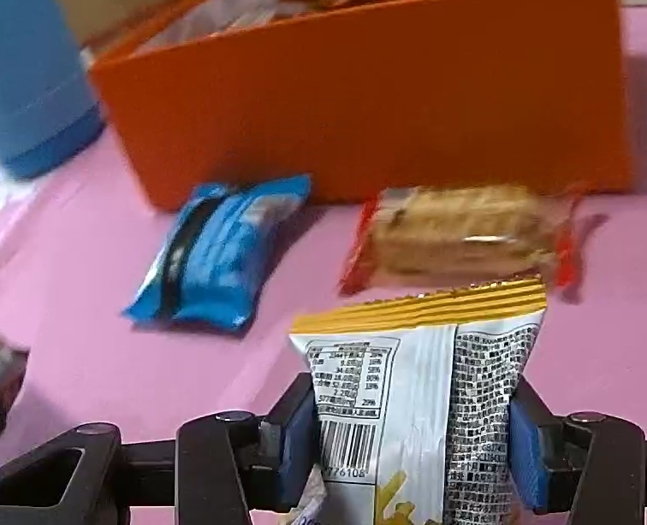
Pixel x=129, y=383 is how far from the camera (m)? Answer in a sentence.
From where the picture was taken, pixel x=129, y=383 is about 0.279 m away.
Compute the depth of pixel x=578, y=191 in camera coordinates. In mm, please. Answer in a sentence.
The estimated depth of pixel x=578, y=191 from the camera is 258 mm.
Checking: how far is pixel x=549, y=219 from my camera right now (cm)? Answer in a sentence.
The distance from the camera to pixel x=549, y=219 is 24.3 cm.
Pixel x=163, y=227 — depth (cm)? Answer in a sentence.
Pixel x=163, y=227 sits 38.7 cm from the camera.
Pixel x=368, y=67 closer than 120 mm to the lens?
Nope.
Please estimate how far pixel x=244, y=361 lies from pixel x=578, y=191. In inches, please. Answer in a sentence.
A straight line from pixel x=244, y=361 to pixel x=578, y=191 would be 6.3 in long.
